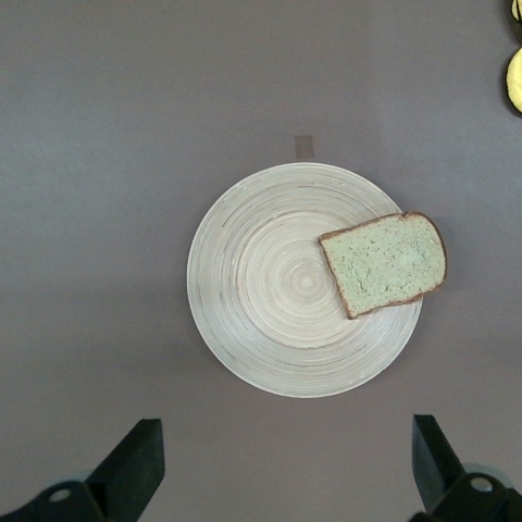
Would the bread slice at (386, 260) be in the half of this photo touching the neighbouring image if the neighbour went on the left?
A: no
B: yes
A: no
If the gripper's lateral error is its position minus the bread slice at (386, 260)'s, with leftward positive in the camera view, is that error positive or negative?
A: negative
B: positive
B: positive
